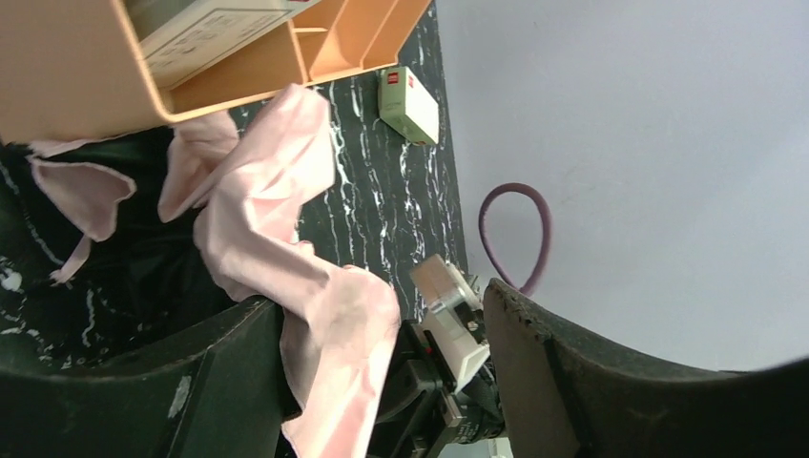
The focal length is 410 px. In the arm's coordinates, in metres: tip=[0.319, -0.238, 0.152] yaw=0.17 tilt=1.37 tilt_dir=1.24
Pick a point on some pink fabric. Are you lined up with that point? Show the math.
Pink fabric: pixel (254, 180)
Spot straight below the gripper: (146, 284)
Offset right in the picture ≈ -0.036 m, ignoring height (the point only appears right of the landing spot because of the viewpoint)
Offset up in the picture ≈ 0.032 m
Picture right, in the arm's axes = (cos(yaw), sin(yaw)) = (cos(0.17), sin(0.17)) = (0.986, 0.169)
Picture up, in the arm's axes = (-sin(yaw), cos(yaw)) = (-0.169, 0.986)
Move = offset right * picture right + offset up * picture up = -0.036 * (0.986, 0.169) + 0.032 * (-0.169, 0.986) = (-0.041, 0.025) m
Target = tip + move = (0.319, -0.238) + (-0.041, 0.025) = (0.278, -0.213) m
Length of the move = sqrt((-0.041)^2 + 0.025^2) = 0.048 m
Lined up (within 0.02 m)? 0.048 >= 0.02, so no
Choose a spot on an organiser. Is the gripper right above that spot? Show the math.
Organiser: pixel (79, 93)
Spot straight below the gripper: (146, 284)
Offset right in the picture ≈ -0.065 m
Offset up in the picture ≈ 0.059 m
Picture right, in the arm's axes = (cos(yaw), sin(yaw)) = (cos(0.17), sin(0.17)) = (0.986, 0.169)
Picture up, in the arm's axes = (-sin(yaw), cos(yaw)) = (-0.169, 0.986)
Move = offset right * picture right + offset up * picture up = -0.065 * (0.986, 0.169) + 0.059 * (-0.169, 0.986) = (-0.074, 0.047) m
Target = tip + move = (0.319, -0.238) + (-0.074, 0.047) = (0.245, -0.191) m
Length of the move = sqrt((-0.074)^2 + 0.047^2) = 0.088 m
Lined up (within 0.02 m)? 0.088 >= 0.02, so no
